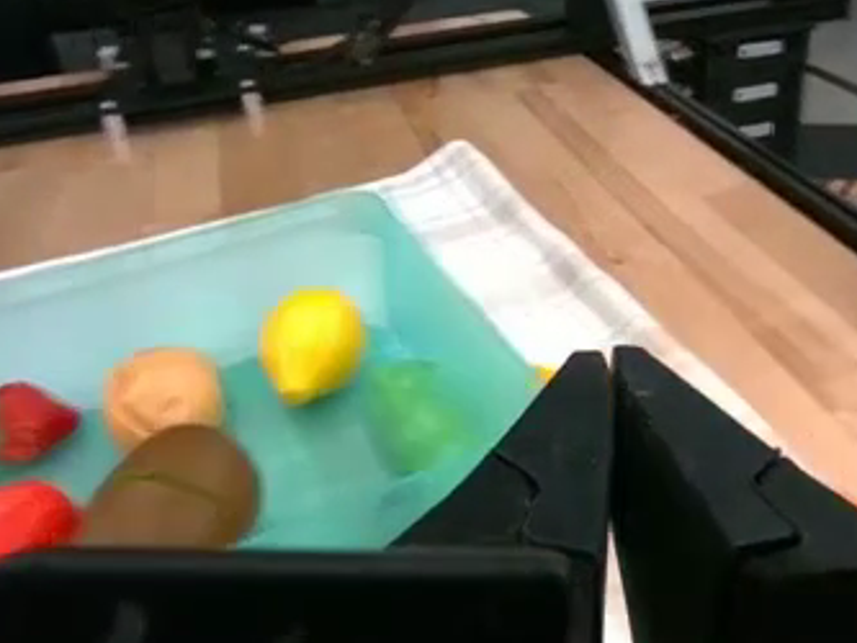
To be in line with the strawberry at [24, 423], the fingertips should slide 21 cm left.
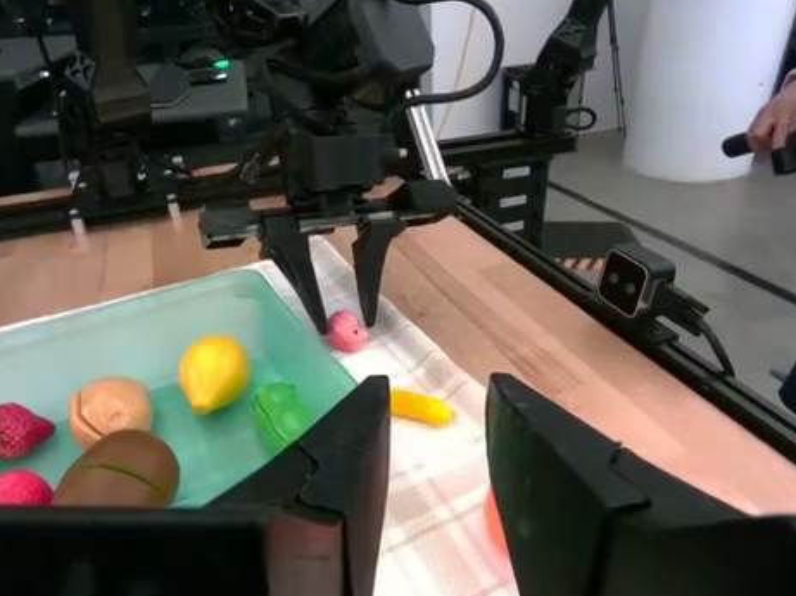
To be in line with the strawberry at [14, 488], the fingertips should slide 18 cm left.
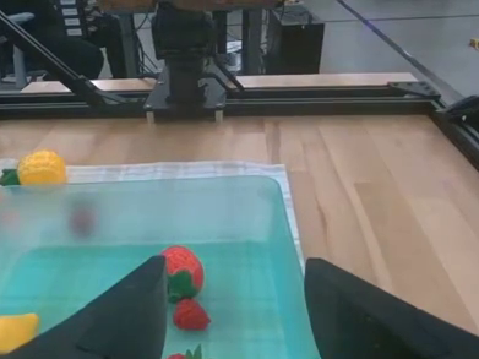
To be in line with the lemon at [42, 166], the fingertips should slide 18 cm left.
